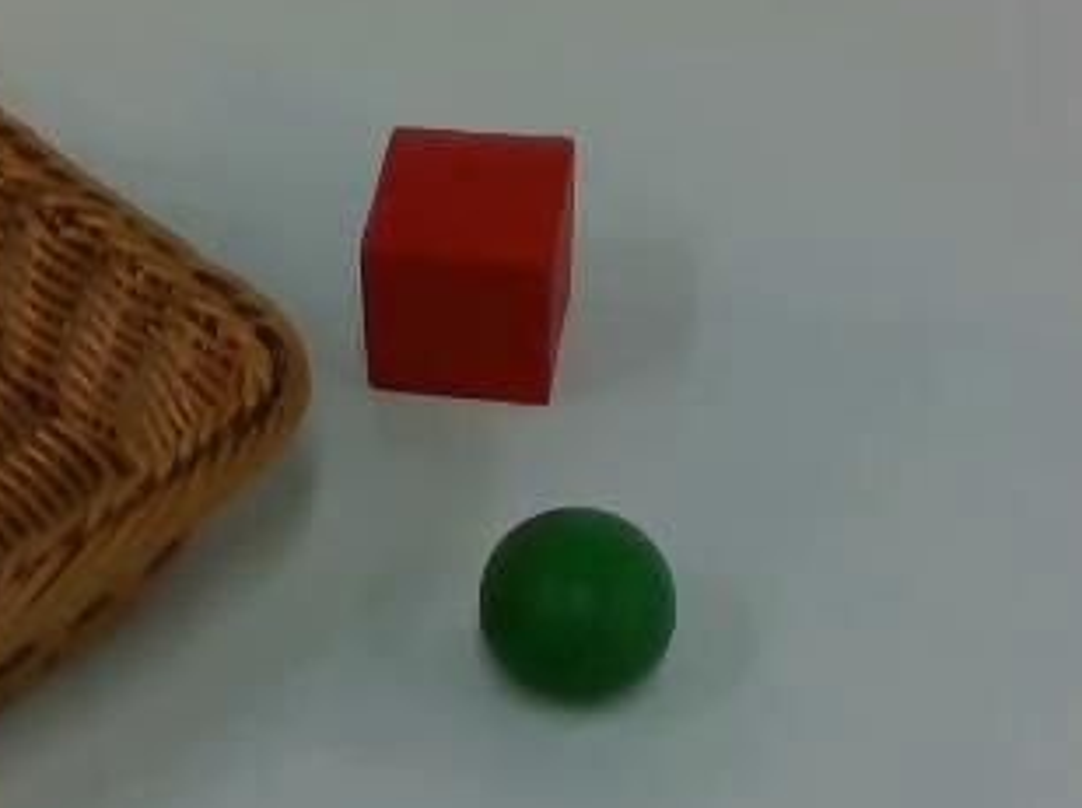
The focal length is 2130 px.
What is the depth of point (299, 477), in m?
0.53
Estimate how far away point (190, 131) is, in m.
0.63
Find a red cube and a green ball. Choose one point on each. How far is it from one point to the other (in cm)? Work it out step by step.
Red cube: at (467, 260), depth ~ 50.7 cm
Green ball: at (583, 603), depth ~ 45.5 cm
Difference across the image ~ 8.5 cm
Depth difference = 50.7 - 45.5 = 5.2 cm
Total distance = sqrt(difference across the image**2 + depth difference**2) = sqrt(8.5**2 + 5.2**2) = 10.0 cm
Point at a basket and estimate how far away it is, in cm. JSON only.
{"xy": [232, 421], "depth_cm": 46.2}
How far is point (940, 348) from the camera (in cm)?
54.7
